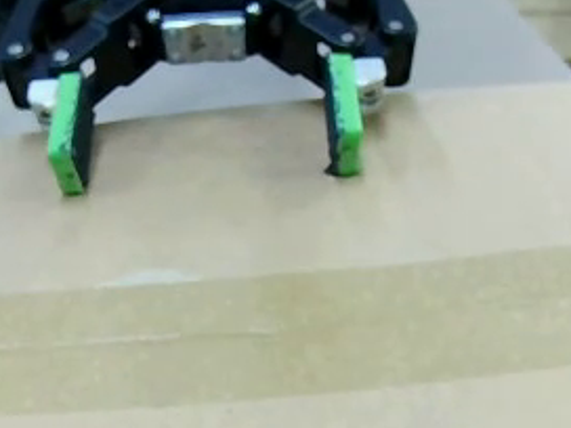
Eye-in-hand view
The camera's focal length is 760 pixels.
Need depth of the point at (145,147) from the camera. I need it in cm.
about 26.9 cm
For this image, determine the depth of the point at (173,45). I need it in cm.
about 27.5 cm
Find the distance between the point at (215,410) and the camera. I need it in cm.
about 17.0 cm
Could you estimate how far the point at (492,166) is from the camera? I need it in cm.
about 24.8 cm
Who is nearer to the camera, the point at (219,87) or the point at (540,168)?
the point at (540,168)
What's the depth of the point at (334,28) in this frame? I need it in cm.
about 26.3 cm
